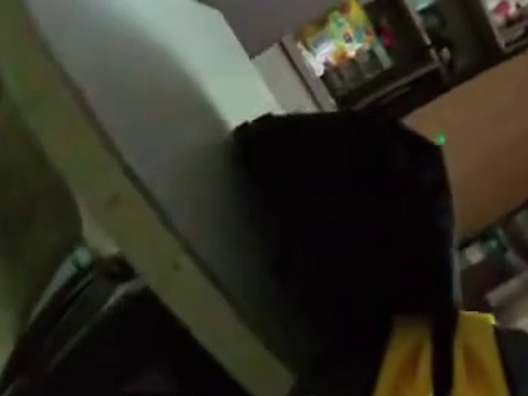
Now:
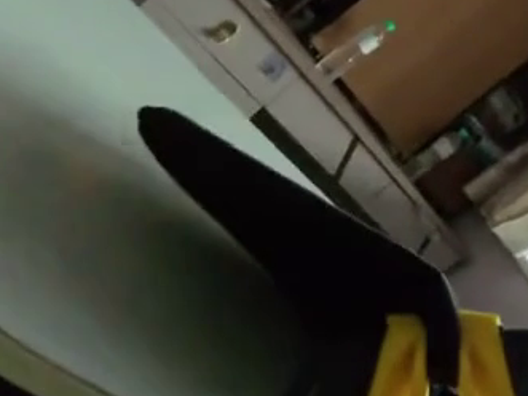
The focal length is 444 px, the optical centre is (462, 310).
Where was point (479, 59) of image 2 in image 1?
[511, 177]
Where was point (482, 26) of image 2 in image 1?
[517, 147]
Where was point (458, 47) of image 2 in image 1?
[494, 164]
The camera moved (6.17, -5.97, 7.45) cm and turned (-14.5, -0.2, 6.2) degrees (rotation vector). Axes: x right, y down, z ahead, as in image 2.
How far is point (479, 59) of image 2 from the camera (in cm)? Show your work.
Match in image 1: (511, 177)
Lens distortion: too large to triangulate
Depth ≈ 152.9 cm
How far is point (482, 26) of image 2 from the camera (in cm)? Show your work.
Match in image 1: (517, 147)
Lens distortion: too large to triangulate
Depth ≈ 145.0 cm
